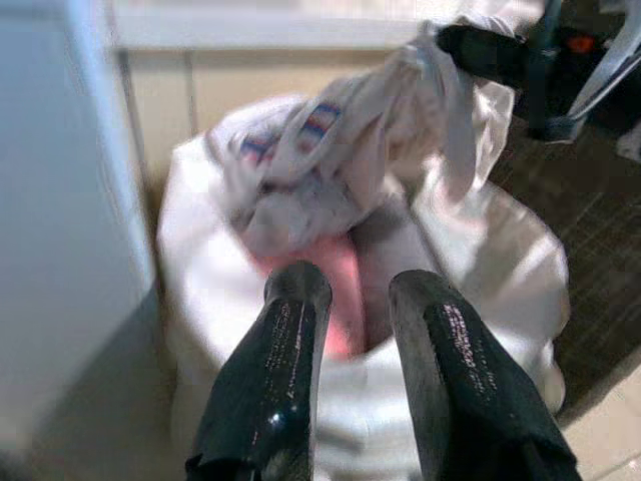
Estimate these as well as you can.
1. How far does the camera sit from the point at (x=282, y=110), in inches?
18.1 inches
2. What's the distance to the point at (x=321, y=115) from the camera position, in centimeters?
40.5 centimeters
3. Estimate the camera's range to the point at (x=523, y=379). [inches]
2.5 inches
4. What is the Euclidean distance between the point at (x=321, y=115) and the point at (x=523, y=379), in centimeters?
37.2 centimeters
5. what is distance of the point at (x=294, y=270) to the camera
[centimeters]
9.7 centimeters
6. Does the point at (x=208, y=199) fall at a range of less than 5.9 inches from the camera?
no
